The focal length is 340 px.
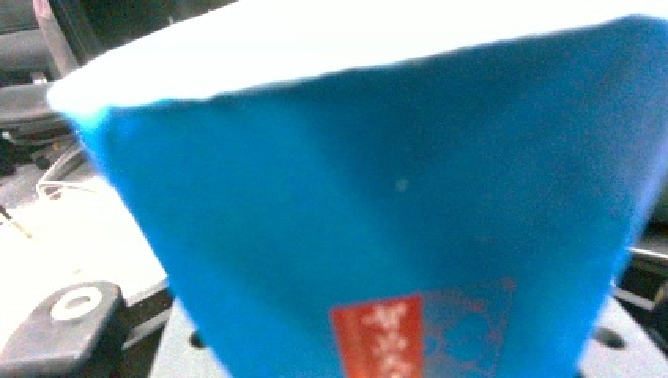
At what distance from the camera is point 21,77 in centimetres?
178.1

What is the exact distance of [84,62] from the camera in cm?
118.3

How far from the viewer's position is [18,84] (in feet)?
5.89

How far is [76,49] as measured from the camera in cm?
115.4

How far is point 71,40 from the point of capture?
3.722 ft

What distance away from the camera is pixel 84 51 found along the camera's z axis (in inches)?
45.91

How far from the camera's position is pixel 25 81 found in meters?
1.80

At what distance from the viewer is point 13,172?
5.946 ft

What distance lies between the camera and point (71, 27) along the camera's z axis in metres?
1.12
